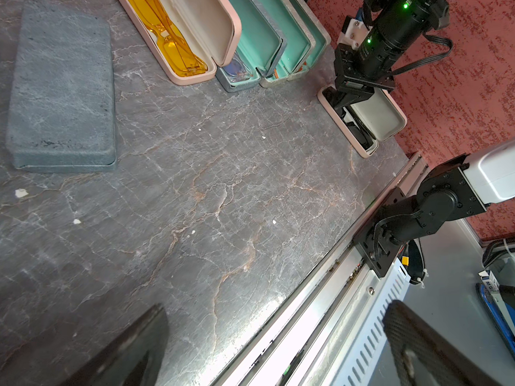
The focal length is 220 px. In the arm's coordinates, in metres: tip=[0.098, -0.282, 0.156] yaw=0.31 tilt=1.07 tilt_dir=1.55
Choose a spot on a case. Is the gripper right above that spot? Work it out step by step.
Case: pixel (202, 12)
Going straight down, the gripper lands at: (196, 315)
Offset right in the image ~ -0.065 m, ignoring height (the point only appears right of the landing spot because of the viewpoint)
Offset up in the image ~ 0.348 m
Image right, in the arm's axes = (cos(yaw), sin(yaw)) = (cos(0.31), sin(0.31)) = (0.952, 0.305)
Image up, in the arm's axes = (-sin(yaw), cos(yaw)) = (-0.305, 0.952)
Move = offset right * image right + offset up * image up = -0.065 * (0.952, 0.305) + 0.348 * (-0.305, 0.952) = (-0.168, 0.311) m
Goal = tip + move = (0.098, -0.282) + (-0.168, 0.311) = (-0.070, 0.029) m
Distance to move = sqrt((-0.168)**2 + 0.311**2) = 0.353 m
Lined up (within 0.02 m)? 0.353 >= 0.02, so no
